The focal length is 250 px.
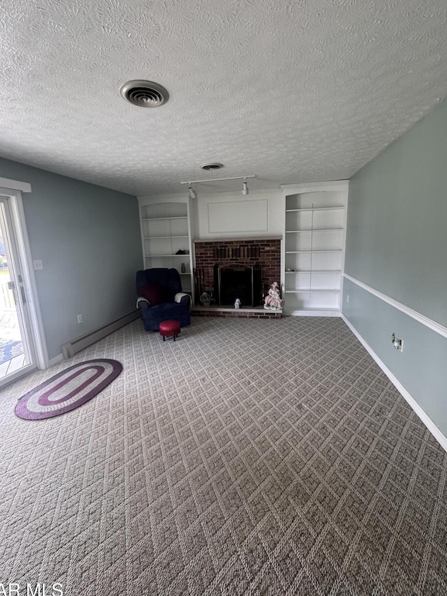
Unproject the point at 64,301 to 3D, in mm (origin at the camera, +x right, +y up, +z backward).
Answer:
(-2092, -43, -3266)

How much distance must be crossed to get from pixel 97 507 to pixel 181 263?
433cm

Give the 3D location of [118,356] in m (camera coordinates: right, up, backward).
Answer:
(-1.36, -0.74, -3.27)

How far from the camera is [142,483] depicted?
5.19 feet

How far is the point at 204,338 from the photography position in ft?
12.4

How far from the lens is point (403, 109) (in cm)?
180

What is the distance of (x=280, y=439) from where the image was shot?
1896mm

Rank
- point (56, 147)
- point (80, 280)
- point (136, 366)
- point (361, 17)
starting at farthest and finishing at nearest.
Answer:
point (80, 280) > point (136, 366) > point (56, 147) > point (361, 17)

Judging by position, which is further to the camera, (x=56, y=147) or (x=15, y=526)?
(x=56, y=147)

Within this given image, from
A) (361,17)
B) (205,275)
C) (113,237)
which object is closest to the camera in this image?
(361,17)

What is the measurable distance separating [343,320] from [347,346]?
1119 mm

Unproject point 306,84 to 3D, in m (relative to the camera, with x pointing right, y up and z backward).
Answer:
(0.47, 1.23, -1.44)

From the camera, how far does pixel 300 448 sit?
1.82 m

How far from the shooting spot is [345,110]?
1777 millimetres

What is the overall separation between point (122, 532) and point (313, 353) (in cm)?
254

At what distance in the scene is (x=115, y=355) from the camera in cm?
330

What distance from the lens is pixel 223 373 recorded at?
9.20 feet

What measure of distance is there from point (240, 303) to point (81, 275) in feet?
8.99

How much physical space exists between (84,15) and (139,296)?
374 cm

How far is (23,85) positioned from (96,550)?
242cm

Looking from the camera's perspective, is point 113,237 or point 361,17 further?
point 113,237

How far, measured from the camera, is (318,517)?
139 centimetres

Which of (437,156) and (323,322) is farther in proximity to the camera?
(323,322)
